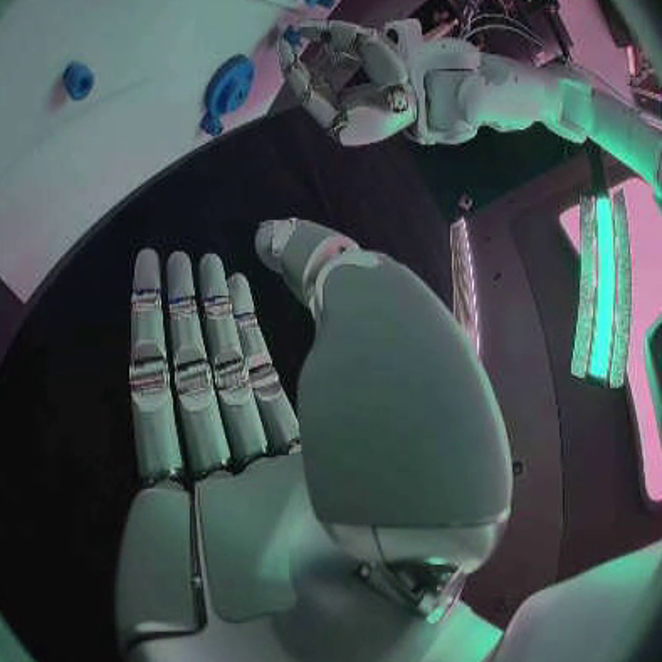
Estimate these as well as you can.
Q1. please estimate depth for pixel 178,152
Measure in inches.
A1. ~7.1 inches

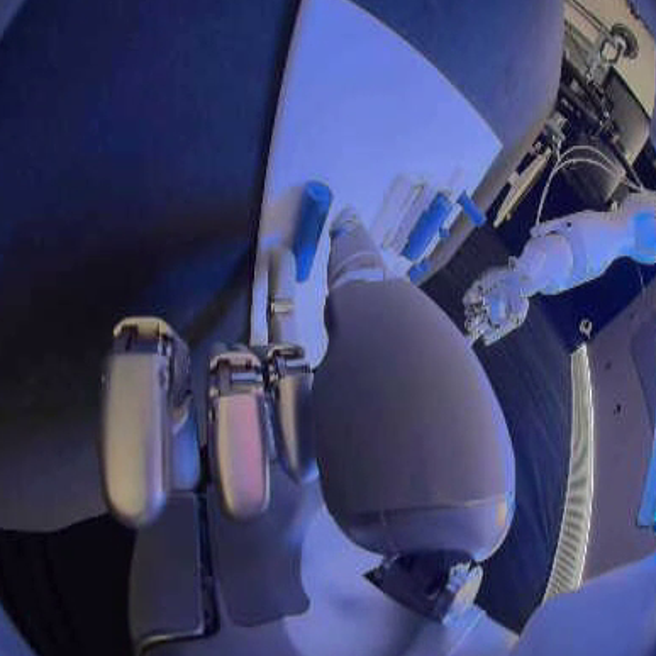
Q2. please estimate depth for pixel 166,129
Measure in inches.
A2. ~2.3 inches

